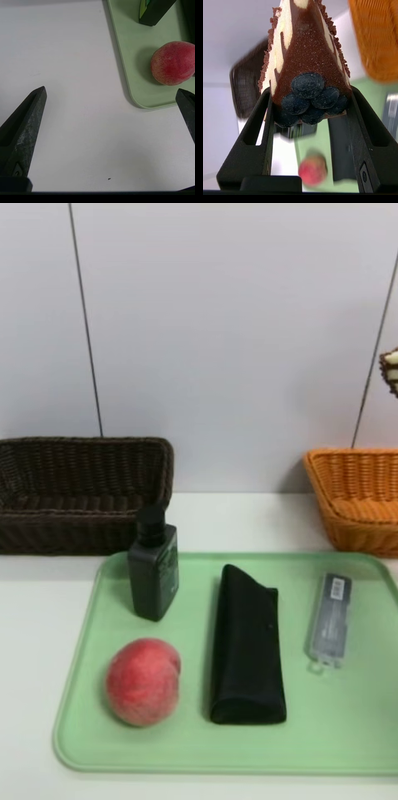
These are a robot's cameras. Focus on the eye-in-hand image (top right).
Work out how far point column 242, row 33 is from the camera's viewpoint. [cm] 43.8 centimeters
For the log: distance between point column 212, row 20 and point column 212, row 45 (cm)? 11.0 centimeters
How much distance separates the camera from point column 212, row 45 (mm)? 471 millimeters
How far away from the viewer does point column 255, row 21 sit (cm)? 40.3 centimeters
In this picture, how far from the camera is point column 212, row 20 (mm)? 376 millimeters
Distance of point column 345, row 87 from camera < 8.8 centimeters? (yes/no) no
